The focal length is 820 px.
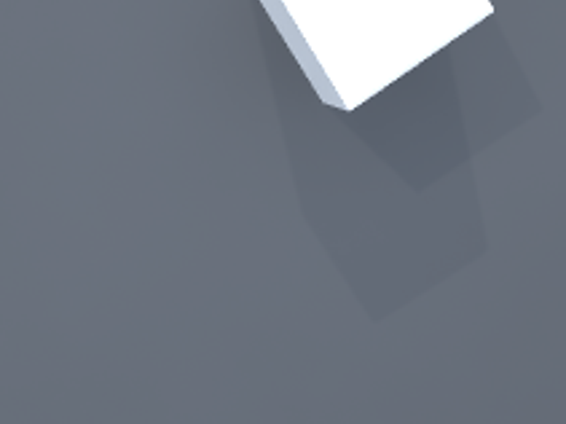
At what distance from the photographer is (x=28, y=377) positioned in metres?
0.208

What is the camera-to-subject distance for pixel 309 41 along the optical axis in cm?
17.0

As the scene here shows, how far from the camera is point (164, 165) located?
0.203 m

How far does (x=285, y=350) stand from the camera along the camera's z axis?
21.6 cm

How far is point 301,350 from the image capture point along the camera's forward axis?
21.7cm

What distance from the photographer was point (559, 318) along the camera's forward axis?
22.4cm

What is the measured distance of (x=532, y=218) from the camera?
0.716ft
